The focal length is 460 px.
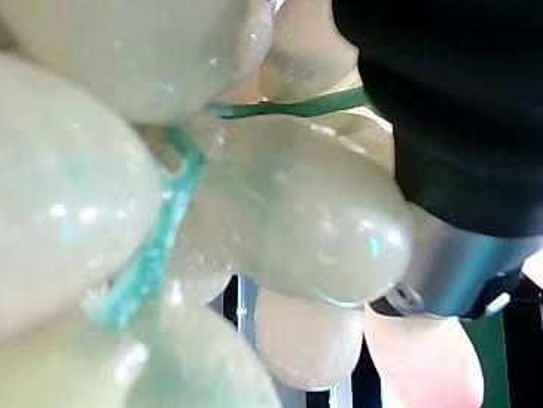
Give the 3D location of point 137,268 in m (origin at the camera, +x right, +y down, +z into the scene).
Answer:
(-0.020, 0.010, 0.068)

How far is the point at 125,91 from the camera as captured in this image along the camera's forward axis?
0.060 meters

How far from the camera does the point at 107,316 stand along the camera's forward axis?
6.5 centimetres

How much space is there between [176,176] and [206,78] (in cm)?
1.6

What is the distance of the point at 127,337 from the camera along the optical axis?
2.62 inches

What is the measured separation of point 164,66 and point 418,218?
44 millimetres

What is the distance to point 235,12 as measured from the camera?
60 millimetres

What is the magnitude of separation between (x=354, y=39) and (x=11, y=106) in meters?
0.045

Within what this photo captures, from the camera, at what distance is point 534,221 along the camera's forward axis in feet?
0.225

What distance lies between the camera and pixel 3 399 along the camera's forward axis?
5.3 cm

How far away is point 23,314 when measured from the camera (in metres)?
0.055

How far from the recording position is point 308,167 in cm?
7.3

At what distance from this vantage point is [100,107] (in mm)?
59

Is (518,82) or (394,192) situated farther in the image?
(394,192)

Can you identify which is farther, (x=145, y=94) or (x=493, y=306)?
(x=493, y=306)

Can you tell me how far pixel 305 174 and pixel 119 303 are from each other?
34 mm

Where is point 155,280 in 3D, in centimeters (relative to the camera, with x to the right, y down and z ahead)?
(-1.8, 1.2, 6.9)

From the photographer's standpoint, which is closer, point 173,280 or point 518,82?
point 518,82

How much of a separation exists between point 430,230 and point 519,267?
16 millimetres

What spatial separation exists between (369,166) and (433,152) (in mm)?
12

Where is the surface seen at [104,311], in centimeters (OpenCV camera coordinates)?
(-2.4, 1.6, 6.5)
